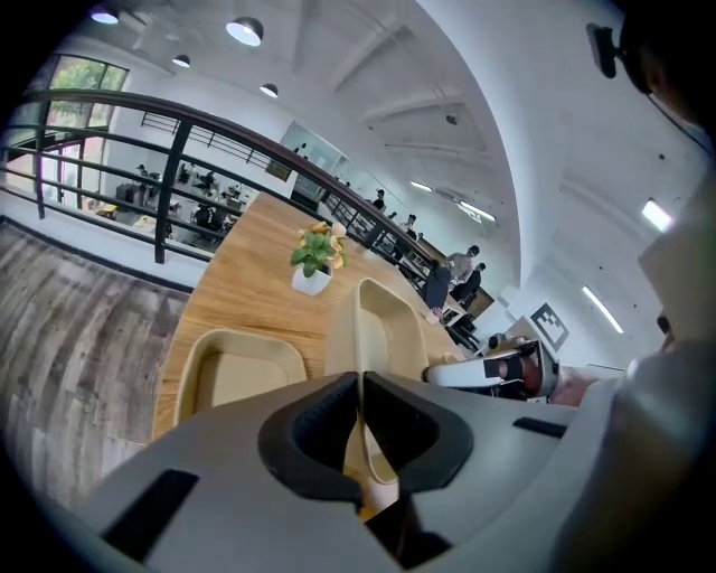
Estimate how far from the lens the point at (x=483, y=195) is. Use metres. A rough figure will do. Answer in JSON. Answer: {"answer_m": 3.60}
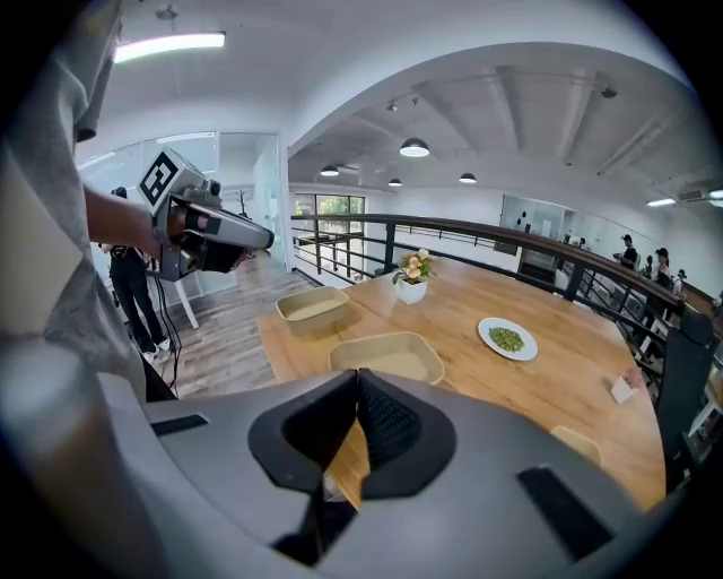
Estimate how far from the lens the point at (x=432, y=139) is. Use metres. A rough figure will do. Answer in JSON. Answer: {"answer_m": 3.60}
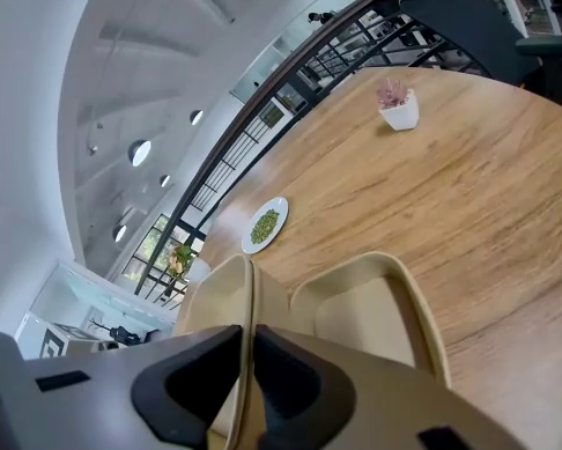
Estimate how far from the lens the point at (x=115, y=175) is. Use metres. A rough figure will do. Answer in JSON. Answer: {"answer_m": 3.38}
